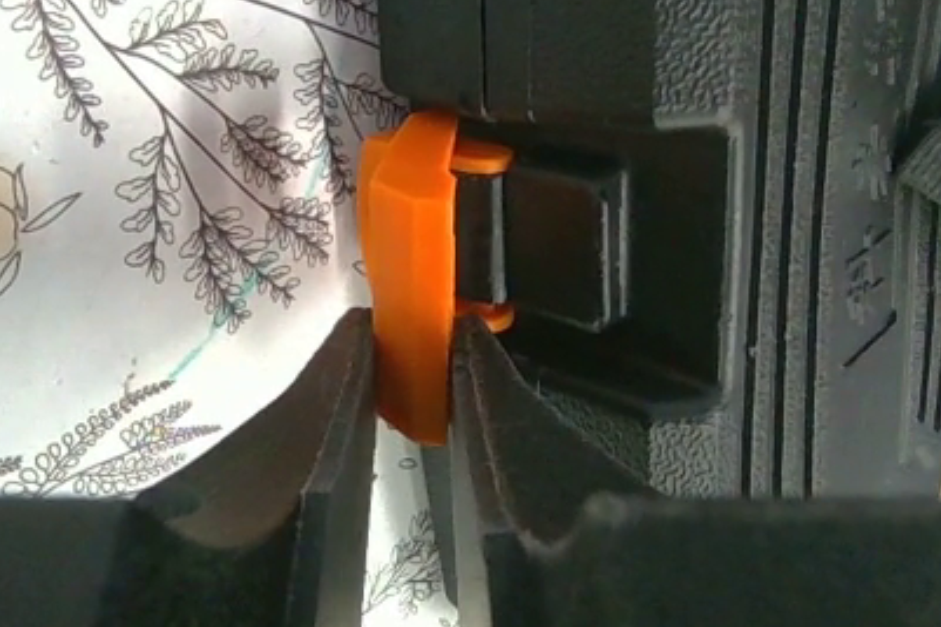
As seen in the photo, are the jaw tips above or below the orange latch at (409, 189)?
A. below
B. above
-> A
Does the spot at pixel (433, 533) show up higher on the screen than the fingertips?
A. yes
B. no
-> B
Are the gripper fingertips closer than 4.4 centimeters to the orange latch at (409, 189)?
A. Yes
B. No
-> A
